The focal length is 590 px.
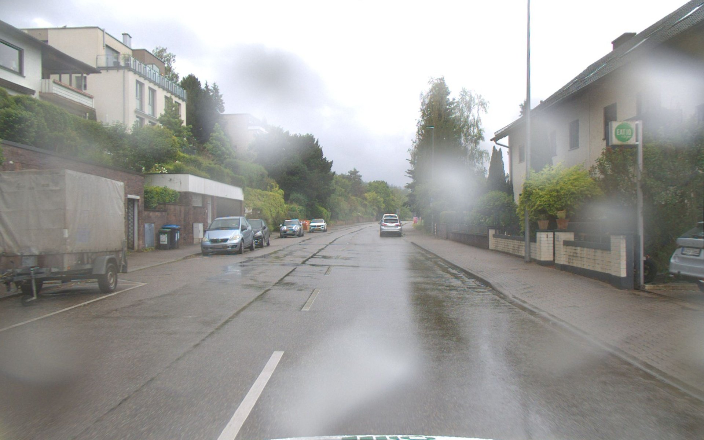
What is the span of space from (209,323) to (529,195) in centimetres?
1305

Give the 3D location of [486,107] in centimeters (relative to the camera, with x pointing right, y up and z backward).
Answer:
(1337, 1072, -6143)

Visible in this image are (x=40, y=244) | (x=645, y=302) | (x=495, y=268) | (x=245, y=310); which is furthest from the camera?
(x=495, y=268)

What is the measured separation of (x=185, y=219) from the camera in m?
31.8

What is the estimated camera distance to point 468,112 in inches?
2368

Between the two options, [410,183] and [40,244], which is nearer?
[40,244]

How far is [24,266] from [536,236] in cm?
1486

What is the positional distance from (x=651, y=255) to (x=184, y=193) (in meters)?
25.5

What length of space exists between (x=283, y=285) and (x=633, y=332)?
25.6 ft

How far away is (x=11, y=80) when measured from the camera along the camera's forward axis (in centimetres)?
3592

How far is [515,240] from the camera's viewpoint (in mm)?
21876

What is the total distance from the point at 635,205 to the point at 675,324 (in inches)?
225

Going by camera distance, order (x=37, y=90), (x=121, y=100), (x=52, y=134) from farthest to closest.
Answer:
(x=121, y=100), (x=37, y=90), (x=52, y=134)

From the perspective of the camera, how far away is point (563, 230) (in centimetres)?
1628

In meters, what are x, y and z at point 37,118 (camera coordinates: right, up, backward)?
(-16.10, 4.66, -29.76)

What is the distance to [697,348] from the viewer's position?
6.89 meters

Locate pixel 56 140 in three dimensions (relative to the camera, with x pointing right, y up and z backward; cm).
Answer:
(-1582, 378, -3104)

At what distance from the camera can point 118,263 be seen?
12.8 m

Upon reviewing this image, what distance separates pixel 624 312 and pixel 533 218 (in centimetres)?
973

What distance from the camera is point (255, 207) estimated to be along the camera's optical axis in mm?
58508

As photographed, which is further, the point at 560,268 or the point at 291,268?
the point at 291,268

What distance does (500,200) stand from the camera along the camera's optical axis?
98.2 feet

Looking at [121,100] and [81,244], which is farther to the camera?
[121,100]
